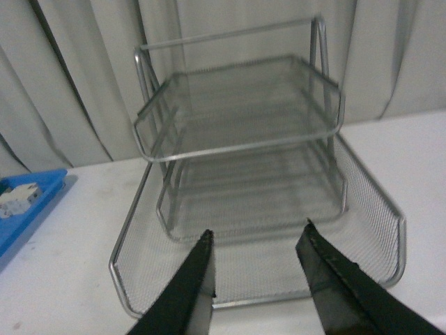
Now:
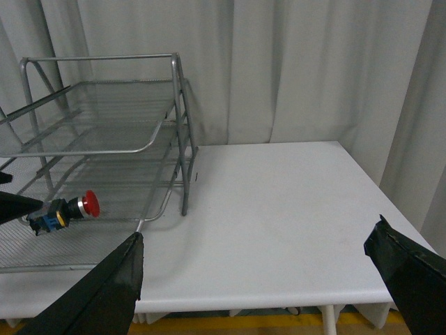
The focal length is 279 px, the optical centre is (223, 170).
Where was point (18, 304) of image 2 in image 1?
out of view
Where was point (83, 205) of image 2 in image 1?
moved
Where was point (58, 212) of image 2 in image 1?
moved
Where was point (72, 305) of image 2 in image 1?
on the gripper
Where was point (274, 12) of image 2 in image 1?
out of view
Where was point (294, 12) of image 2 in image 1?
out of view
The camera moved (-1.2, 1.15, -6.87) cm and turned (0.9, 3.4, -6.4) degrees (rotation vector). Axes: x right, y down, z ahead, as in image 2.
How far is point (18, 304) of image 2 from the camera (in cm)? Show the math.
In image 1: out of view, so can't triangulate
Estimated depth ~ 36.9 cm
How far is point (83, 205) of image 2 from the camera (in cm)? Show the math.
In image 1: it moved, so can't triangulate
Estimated depth ~ 35.5 cm
